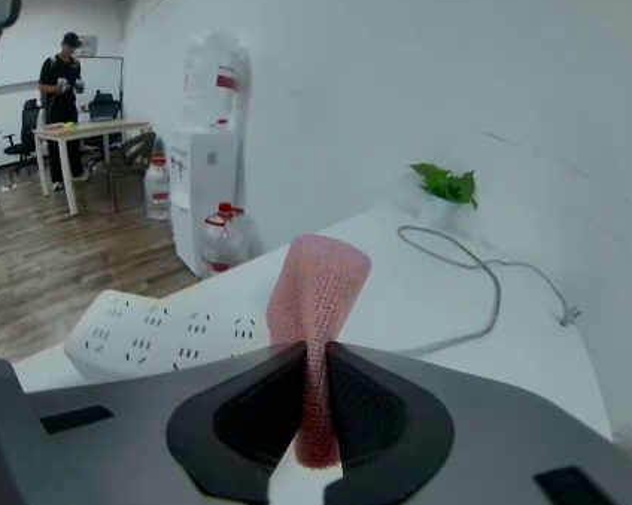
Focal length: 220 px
Q: In this image, which is closer: the point at (264, 84) or the cloth?
A: the cloth
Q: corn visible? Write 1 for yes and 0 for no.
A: 0
Q: Estimate the camera's range to the power strip at (170, 332).
A: approximately 0.178 m
Q: From the camera, how far is the point at (136, 179)?
A: approximately 2.372 m
